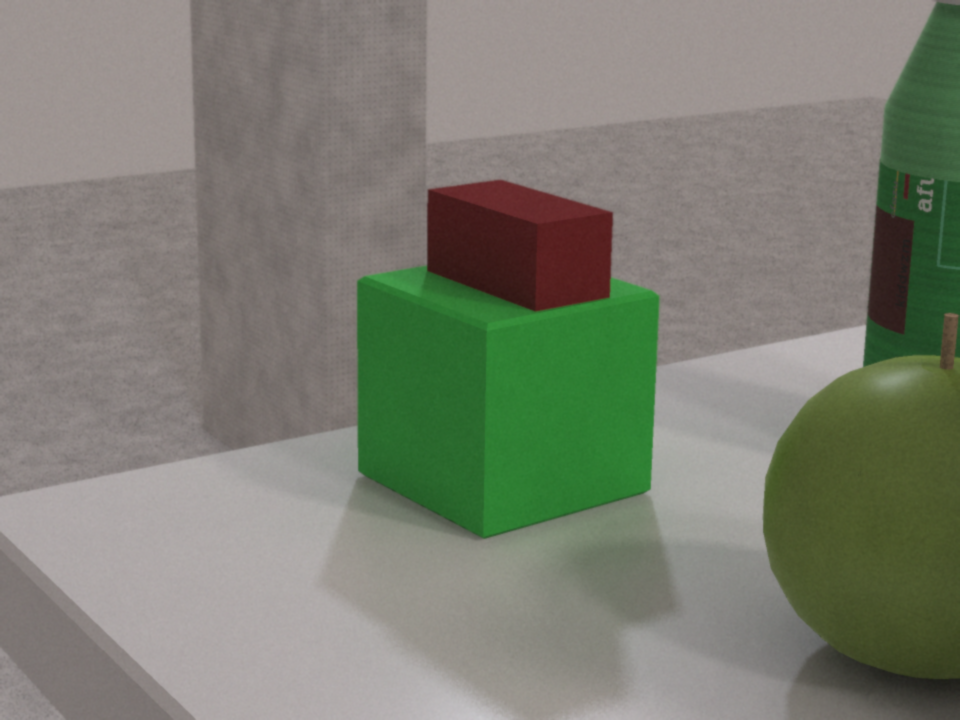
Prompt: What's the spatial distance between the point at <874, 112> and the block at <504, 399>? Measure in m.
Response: 6.13 m

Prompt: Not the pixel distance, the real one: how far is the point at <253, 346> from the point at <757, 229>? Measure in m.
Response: 2.03 m

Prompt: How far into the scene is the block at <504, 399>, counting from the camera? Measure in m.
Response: 0.40 m

